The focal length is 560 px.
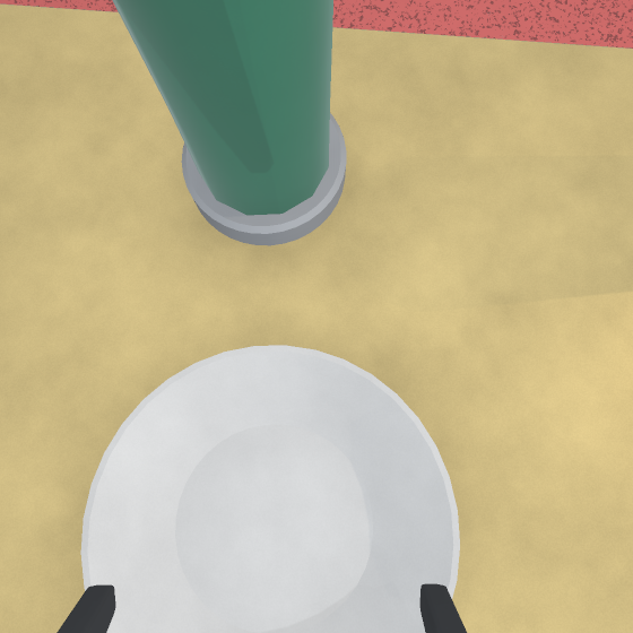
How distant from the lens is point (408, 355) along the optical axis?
29.6 centimetres

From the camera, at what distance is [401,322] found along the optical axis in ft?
0.986

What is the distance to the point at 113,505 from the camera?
0.860ft

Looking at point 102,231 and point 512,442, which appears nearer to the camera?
point 512,442

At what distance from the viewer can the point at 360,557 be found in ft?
0.887

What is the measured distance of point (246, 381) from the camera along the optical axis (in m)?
0.278

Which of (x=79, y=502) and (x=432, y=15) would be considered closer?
(x=79, y=502)

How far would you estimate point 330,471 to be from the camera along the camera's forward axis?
279 millimetres

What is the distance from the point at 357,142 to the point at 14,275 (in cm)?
20.8

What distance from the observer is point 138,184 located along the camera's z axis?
320mm

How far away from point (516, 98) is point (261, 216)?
0.170 m

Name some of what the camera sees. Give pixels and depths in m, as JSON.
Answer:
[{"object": "plate", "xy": [270, 502], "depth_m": 0.277}]

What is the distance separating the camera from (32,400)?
293 millimetres

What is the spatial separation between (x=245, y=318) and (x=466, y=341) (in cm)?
11.9

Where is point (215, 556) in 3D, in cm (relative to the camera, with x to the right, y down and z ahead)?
(-4.9, 11.7, 27.1)

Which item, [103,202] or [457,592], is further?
[103,202]

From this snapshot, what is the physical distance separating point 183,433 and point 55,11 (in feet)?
0.903

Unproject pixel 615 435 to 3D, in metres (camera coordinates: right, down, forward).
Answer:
(0.153, 0.061, 0.286)
